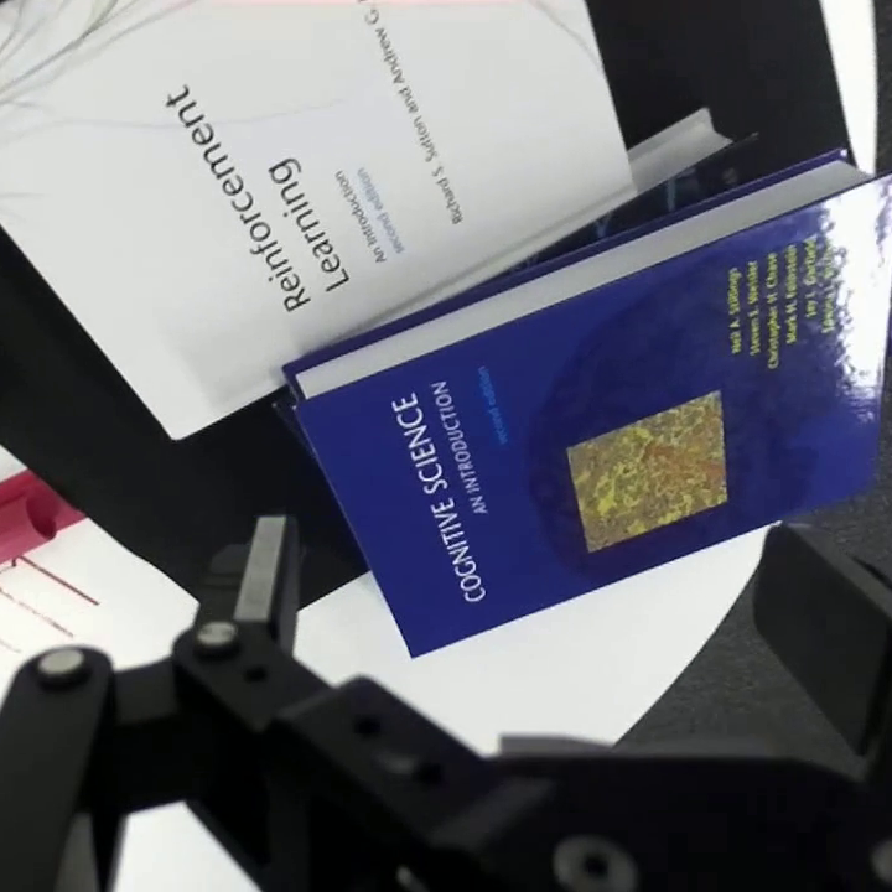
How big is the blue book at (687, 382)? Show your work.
Physical size ≈ 25.7 cm
Edges: (344, 509), (889, 308)
Size in pixels = sqrt((889 - 344)^2 + (509 - 308)^2) = 581 px
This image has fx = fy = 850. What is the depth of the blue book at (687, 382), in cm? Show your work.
Distance = focal length * physical size / size in pixels = 850 * 25.7 / 581 = 37.6 cm
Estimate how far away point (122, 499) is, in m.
0.465
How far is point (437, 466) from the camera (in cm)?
37.8
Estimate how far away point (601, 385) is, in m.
0.368
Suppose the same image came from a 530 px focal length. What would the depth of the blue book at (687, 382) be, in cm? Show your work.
Distance = focal length * physical size / size in pixels = 530 * 25.7 / 581 = 23.4 cm
